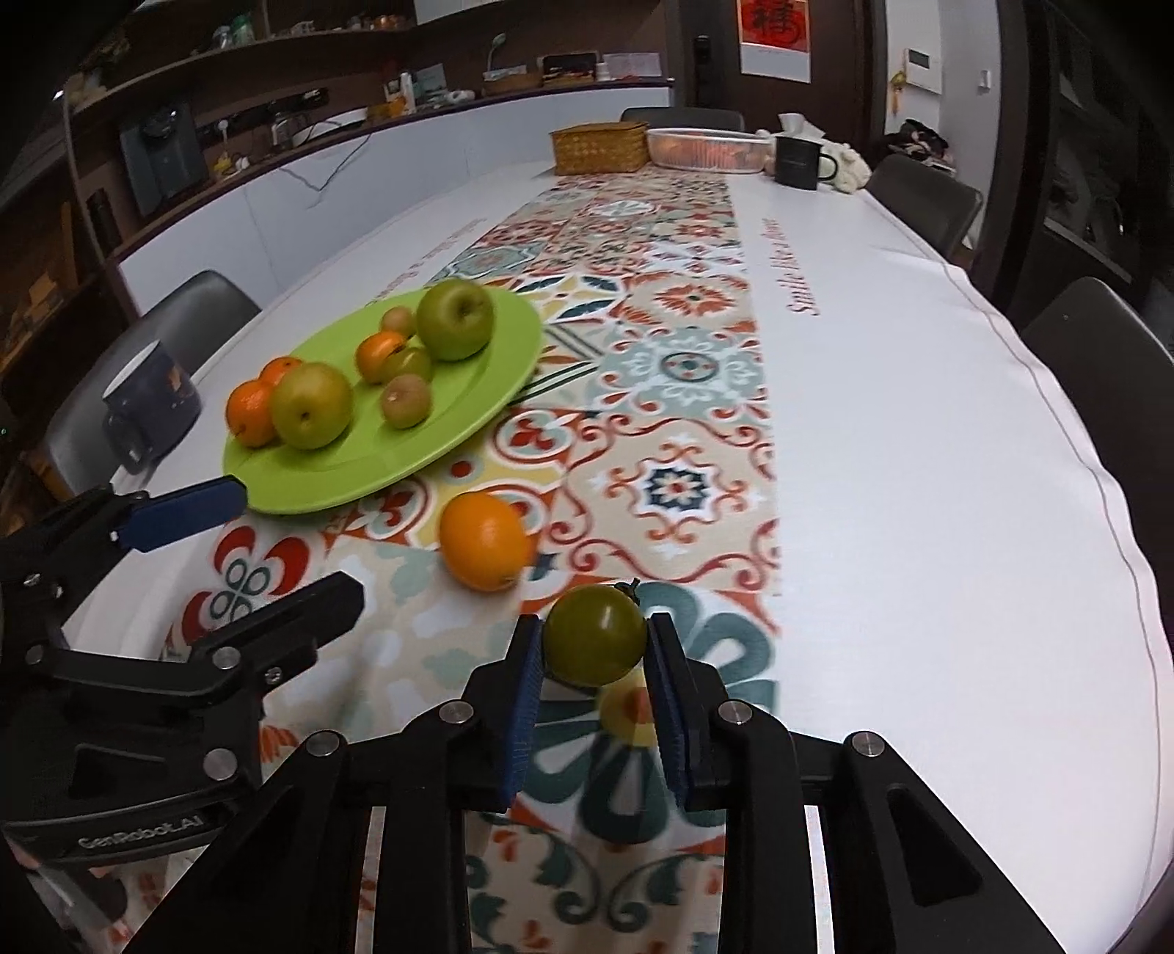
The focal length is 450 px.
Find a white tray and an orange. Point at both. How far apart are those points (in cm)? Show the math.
White tray: pixel (709, 150), depth ≈ 63.9 cm
Orange: pixel (485, 542), depth ≈ 15.1 cm
Difference in the image plane ≈ 72.8 cm
Depth difference = 63.9 − 15.1 = 48.8 cm
Total distance = √(difference in the image plane² + depth difference²) = √(72.8² + 48.8²) = 87.6 cm
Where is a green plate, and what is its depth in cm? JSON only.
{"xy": [470, 410], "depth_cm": 21.1}
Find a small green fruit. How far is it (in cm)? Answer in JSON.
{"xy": [595, 643], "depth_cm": 10.7}
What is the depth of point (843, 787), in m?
0.062
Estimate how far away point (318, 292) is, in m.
0.443
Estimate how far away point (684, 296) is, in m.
0.306
